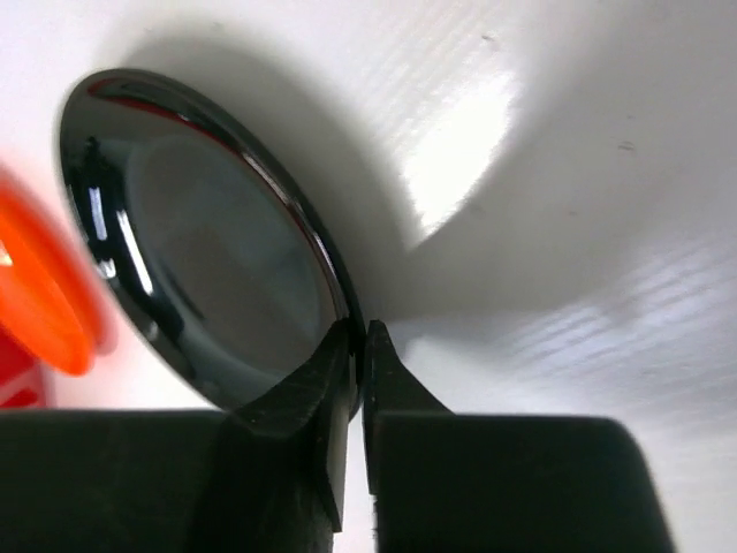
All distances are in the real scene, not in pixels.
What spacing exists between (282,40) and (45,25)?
0.347ft

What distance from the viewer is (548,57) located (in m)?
0.090

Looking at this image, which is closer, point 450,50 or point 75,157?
point 450,50

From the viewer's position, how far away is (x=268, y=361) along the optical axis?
0.192m

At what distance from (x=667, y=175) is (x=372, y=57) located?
0.070 meters

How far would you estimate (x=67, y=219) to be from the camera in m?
0.225

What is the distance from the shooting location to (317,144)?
0.419 feet

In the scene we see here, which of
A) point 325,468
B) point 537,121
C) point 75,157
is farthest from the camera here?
point 75,157

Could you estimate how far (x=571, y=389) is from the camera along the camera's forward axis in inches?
5.03

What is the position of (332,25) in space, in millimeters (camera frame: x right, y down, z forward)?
(-11, -59, 108)

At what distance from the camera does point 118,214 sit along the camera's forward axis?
19.0 centimetres

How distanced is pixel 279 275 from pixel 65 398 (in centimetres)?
36.1

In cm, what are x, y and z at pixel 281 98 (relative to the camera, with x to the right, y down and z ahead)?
(-2.7, -4.9, 12.5)

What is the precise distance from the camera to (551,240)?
109mm

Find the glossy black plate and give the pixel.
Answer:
[196, 255]

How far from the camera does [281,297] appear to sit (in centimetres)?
16.4

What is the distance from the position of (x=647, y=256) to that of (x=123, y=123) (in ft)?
0.534

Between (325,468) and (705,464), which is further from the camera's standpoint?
(705,464)
